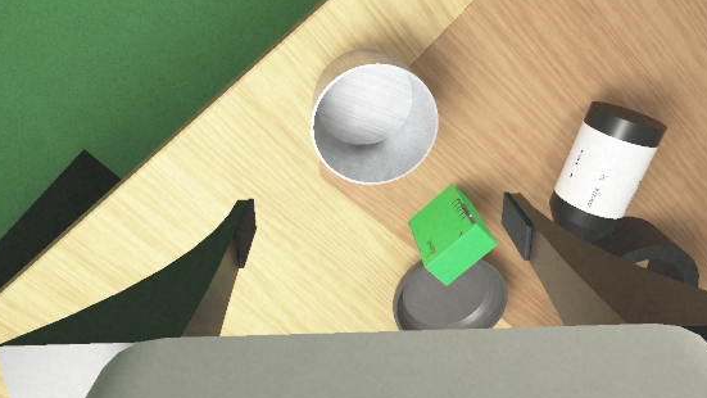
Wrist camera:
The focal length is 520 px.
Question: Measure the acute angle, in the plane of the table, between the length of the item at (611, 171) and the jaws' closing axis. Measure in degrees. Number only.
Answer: 76

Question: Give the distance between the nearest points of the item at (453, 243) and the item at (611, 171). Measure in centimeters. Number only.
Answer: 6

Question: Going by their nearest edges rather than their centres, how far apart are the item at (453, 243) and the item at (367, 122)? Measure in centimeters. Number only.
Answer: 7

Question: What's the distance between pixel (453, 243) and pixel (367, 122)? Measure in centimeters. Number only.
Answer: 11

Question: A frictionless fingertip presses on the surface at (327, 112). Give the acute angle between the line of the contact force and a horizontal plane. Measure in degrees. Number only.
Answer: 90

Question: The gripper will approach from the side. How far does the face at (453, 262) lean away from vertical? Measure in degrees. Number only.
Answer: 90

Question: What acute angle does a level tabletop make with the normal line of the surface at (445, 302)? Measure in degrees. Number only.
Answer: 90

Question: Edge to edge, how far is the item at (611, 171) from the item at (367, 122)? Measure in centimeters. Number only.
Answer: 13

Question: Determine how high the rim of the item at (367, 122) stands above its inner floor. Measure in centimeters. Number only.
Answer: 6

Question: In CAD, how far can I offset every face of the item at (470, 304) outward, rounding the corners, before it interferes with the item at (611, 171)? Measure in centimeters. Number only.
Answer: 5

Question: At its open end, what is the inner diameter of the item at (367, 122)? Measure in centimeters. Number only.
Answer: 8

